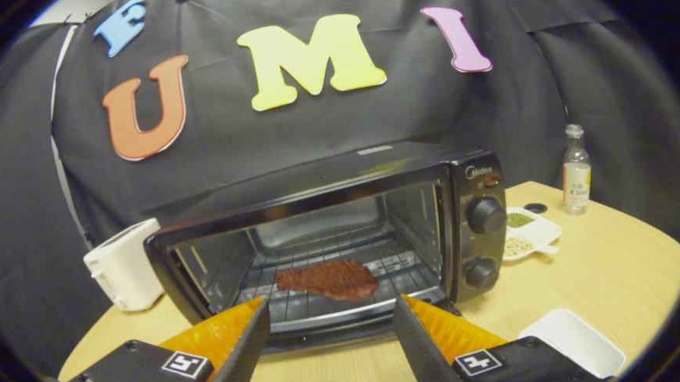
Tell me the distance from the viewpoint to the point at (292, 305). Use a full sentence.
Seen from the camera, the point at (292, 305) lies at a depth of 259 mm.
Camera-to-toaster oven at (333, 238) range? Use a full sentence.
Along the camera's viewing axis, the toaster oven at (333, 238) is 419 mm out.
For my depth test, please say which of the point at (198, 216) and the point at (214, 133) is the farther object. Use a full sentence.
Of the two, the point at (198, 216) and the point at (214, 133), the farther is the point at (214, 133).
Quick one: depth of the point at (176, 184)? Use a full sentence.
The distance from the camera to the point at (176, 184) is 551 mm.
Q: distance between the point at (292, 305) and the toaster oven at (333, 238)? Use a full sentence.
The distance of the point at (292, 305) from the toaster oven at (333, 238) is about 176 mm.
